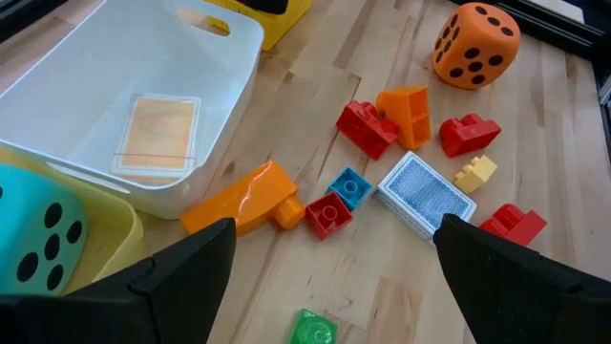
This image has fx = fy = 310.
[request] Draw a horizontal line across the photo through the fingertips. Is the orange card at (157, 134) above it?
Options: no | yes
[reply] yes
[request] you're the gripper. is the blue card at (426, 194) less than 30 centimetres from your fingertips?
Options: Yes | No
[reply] Yes
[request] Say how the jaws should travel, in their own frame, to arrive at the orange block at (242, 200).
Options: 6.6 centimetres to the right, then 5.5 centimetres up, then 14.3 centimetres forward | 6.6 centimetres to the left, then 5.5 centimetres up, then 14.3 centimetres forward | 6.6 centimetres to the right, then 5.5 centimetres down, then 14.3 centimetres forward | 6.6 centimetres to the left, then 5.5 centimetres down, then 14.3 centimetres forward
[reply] 6.6 centimetres to the left, then 5.5 centimetres down, then 14.3 centimetres forward
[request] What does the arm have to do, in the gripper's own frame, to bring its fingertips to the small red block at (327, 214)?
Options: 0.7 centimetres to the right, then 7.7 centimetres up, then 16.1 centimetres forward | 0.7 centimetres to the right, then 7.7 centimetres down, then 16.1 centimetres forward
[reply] 0.7 centimetres to the right, then 7.7 centimetres down, then 16.1 centimetres forward
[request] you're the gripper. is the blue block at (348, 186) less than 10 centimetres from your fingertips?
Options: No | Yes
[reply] No
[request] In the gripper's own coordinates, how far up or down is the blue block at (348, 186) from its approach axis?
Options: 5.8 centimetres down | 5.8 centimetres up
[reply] 5.8 centimetres down
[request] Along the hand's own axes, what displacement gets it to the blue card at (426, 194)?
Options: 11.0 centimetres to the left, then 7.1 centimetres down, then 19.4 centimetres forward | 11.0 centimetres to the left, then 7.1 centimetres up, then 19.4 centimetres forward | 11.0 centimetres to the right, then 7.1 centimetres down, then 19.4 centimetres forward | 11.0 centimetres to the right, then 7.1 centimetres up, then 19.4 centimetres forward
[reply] 11.0 centimetres to the right, then 7.1 centimetres down, then 19.4 centimetres forward
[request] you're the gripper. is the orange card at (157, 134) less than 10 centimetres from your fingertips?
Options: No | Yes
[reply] No
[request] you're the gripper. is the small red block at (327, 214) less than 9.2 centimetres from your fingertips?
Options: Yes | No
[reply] No
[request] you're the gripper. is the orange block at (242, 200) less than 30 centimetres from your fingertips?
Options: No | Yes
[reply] Yes
